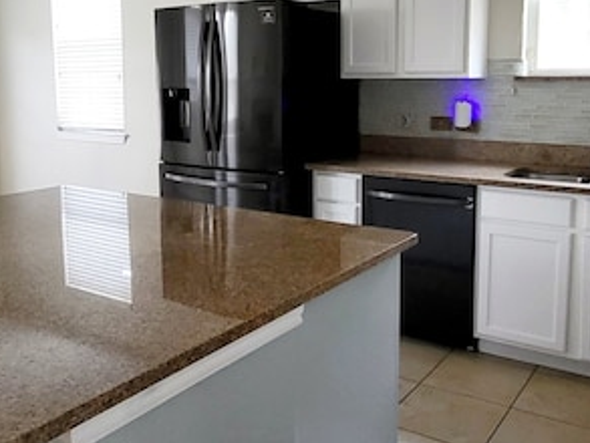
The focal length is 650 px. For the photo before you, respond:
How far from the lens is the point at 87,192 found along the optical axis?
2.65 metres

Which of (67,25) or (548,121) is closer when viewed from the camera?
(548,121)

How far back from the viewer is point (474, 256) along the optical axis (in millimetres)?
3033

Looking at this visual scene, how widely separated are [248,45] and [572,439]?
7.69 ft

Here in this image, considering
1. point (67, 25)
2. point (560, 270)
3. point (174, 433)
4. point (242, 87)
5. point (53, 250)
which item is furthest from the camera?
point (67, 25)

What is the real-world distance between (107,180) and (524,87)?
11.0 ft

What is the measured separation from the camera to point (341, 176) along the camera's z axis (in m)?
3.34

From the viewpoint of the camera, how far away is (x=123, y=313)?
50.2 inches

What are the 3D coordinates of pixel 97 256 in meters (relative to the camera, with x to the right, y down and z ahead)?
(-0.50, 0.08, 1.68)

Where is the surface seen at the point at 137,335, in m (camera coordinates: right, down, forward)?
(-0.27, 0.20, 1.17)

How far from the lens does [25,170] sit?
5.76 metres

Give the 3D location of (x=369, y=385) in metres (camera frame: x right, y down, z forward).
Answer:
(0.21, 0.46, 1.89)

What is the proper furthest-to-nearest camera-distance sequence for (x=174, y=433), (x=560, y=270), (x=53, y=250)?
(x=560, y=270) → (x=53, y=250) → (x=174, y=433)

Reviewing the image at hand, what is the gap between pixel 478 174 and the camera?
10.0ft

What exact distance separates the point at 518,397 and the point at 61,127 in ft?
13.8

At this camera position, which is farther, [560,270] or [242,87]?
[242,87]

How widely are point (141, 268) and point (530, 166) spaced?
7.89 feet

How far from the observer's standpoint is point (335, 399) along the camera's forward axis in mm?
1743

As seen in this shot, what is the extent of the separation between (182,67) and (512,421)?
2.51 meters

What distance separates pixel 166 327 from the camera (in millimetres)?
1201

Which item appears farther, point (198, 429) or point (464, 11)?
point (464, 11)

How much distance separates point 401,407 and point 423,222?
2.86 ft

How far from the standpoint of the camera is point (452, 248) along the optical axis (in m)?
3.07
